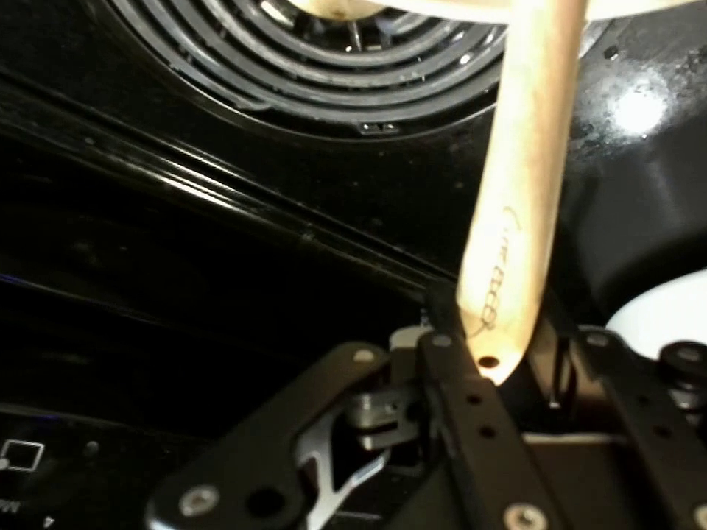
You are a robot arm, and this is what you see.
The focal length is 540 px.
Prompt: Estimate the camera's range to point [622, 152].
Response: 296 mm

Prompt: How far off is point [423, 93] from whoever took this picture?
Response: 253 mm

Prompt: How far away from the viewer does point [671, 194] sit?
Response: 326 mm

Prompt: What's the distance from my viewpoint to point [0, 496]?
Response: 226 mm

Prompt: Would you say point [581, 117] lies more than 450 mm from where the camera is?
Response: no

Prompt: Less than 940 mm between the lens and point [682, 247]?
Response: yes

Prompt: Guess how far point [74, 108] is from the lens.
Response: 293 mm

